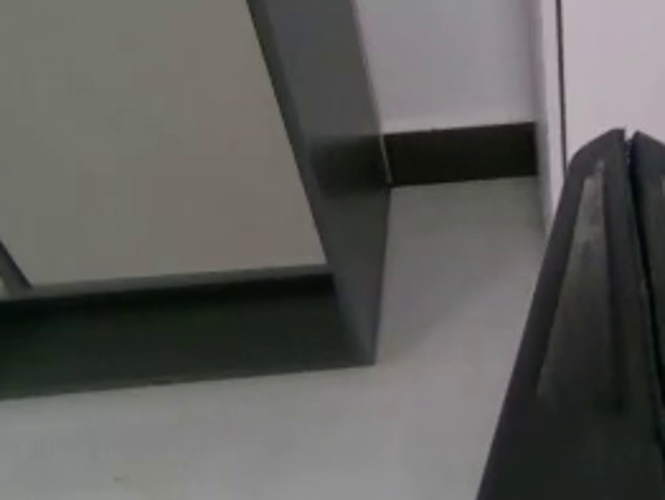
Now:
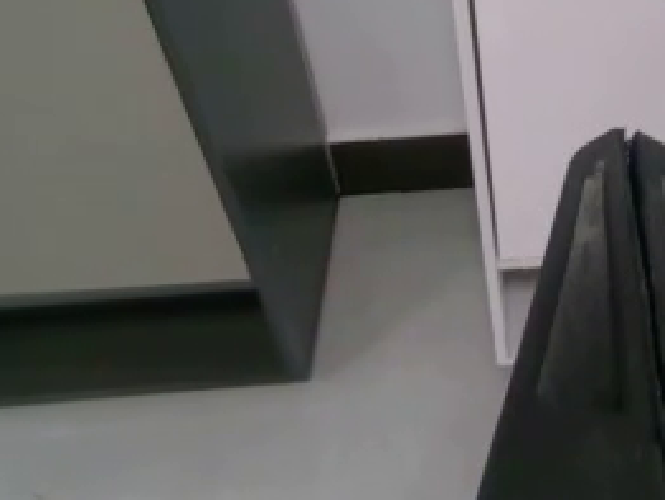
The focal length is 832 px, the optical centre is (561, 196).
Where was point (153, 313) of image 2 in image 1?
[221, 300]
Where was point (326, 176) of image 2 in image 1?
[379, 166]
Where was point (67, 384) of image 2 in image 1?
[141, 370]
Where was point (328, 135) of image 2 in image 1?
[382, 127]
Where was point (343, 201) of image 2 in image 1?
[396, 191]
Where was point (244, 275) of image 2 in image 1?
[321, 259]
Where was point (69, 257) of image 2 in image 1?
[152, 244]
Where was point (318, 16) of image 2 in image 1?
[377, 9]
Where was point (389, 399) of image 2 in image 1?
[455, 382]
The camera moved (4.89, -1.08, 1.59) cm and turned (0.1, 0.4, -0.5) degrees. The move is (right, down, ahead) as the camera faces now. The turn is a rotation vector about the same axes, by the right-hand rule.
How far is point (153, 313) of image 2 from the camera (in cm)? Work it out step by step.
In image 1: (221, 300)
Lens distortion: small
With the camera's turn undone = (221, 300) rotated by (-0.1, -0.4, 0.5) degrees = (213, 299)
Disparity in x = 213 - 153 = 60 px
Pixels from centre = 213 - 561 = -348 px
Depth = (focal length * move right - pixels from centre * move ahead) / disparity = (832 * 4.89 - (-348) * 1.59) / 60 = (4068.48 - (-553.32)) / 60 = 4621.8 / 60 = 77.0 cm
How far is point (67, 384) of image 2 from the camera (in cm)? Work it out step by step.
In image 1: (141, 370)
Lens distortion: small
With the camera's turn undone = (141, 370) rotated by (-0.1, -0.4, 0.5) degrees = (132, 368)
Disparity in x = 132 - 67 = 65 px
Pixels from centre = 132 - 561 = -429 px
Depth = (focal length * move right - pixels from centre * move ahead) / disparity = (832 * 4.89 - (-429) * 1.59) / 65 = (4068.48 - (-682.11)) / 65 = 4750.59 / 65 = 73.1 cm
